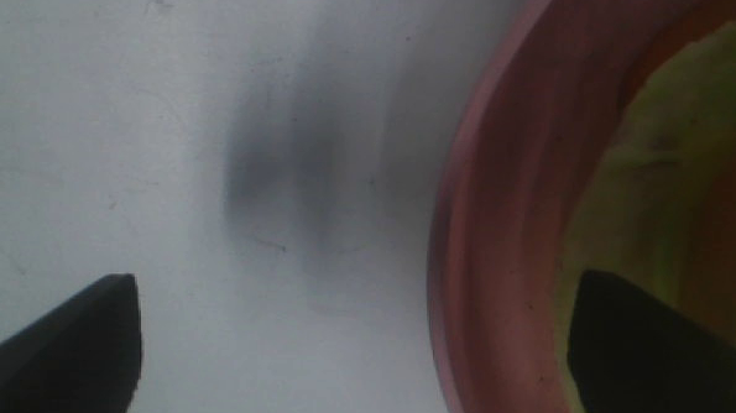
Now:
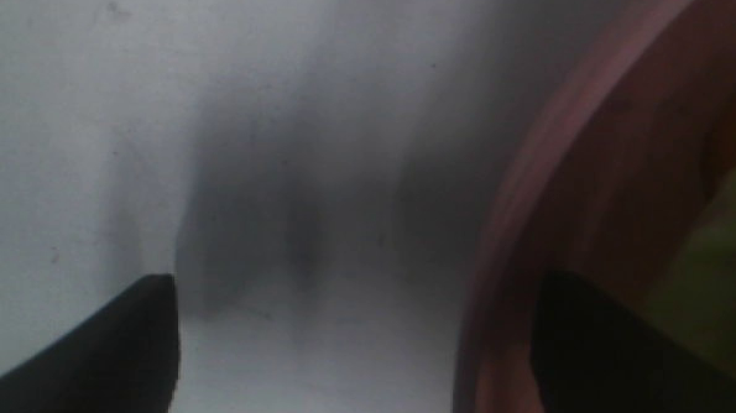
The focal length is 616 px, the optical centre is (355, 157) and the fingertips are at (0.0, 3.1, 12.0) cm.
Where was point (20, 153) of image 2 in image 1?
[87, 119]
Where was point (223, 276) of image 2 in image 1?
[246, 216]
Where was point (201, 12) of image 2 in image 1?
[227, 3]
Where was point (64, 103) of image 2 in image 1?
[122, 77]
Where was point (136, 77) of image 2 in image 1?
[178, 55]
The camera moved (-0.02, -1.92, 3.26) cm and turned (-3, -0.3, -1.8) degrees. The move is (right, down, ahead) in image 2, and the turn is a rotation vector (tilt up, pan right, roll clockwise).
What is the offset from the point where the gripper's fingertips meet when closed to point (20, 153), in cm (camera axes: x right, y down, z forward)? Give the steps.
In image 1: (87, 119)
Lens distortion: small
Corrected for the turn = (87, 119) rotated by (3, 0.3, 1.8) degrees = (91, 78)
Disparity in y = 78 - 153 = -75 px
Pixels from centre = 78 - 157 = -79 px
Depth = (focal length * move down - pixels from centre * move ahead) / disparity = (616 * (-1.92) - (-79) * 3.26) / (-75) = (-1182.72 - (-257.54)) / (-75) = -925.18 / (-75) = 12.3 cm
Right of the camera = (x - centre x) * depth / focal length = (20 - 355) * 12.3 / 616 = -6.7 cm
Down from the camera = (y - centre y) * depth / focal length = (153 - 157) * 12.3 / 616 = -0.1 cm
Offset = (right, down, depth) - fingertips = (-6.7, -0.1, 12.3) - (0.0, 3.1, 12.0) = (-6.7, -3.2, 0.3) cm
Is that point where the fingertips would close? no
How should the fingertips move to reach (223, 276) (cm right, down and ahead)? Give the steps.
In image 1: (246, 216)
Lens distortion: small
Corrected for the turn = (246, 216) rotated by (3, 0.3, 1.8) degrees = (248, 180)
Disparity in y = 180 - 276 = -96 px
Pixels from centre = 180 - 157 = 23 px
Depth = (focal length * move down - pixels from centre * move ahead) / disparity = (616 * (-1.92) - 23 * 3.26) / (-96) = (-1182.72 - 74.98) / (-96) = -1257.7 / (-96) = 13.1 cm
Right of the camera = (x - centre x) * depth / focal length = (223 - 355) * 13.1 / 616 = -2.8 cm
Down from the camera = (y - centre y) * depth / focal length = (276 - 157) * 13.1 / 616 = 2.5 cm
Offset = (right, down, depth) - fingertips = (-2.8, 2.5, 13.1) - (0.0, 3.1, 12.0) = (-2.8, -0.6, 1.1) cm
Is that point where the fingertips would close? maybe
